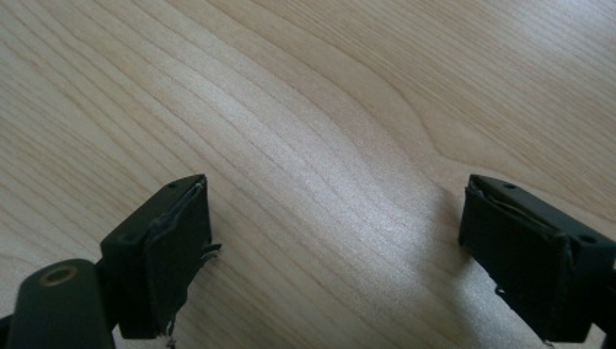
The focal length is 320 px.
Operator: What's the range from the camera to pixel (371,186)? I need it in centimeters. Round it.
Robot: 11 centimeters
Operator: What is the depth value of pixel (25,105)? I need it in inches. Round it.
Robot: 5 inches
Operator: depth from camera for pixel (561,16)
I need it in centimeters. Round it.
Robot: 13 centimeters
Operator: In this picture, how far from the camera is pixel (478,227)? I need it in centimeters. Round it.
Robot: 8 centimeters
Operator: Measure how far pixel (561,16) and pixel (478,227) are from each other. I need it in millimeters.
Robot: 107 millimeters
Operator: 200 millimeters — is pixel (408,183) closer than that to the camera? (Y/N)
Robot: Y
